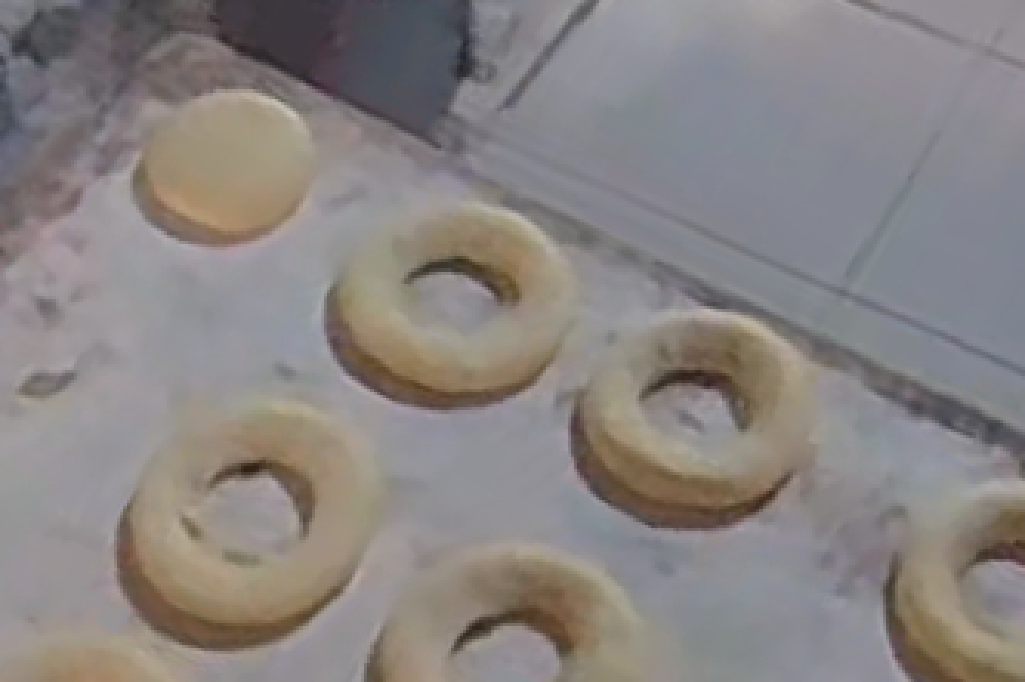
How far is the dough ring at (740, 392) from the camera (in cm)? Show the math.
Endpoints: (570, 420), (814, 420)
Real span ≈ 7.8 cm
Apparent span = 814 - 570 = 244 px
Focal length ≈ 2100 px
Depth = focal length · real span / apparent span = 2100 · 7.8 / 244 = 67.1 cm
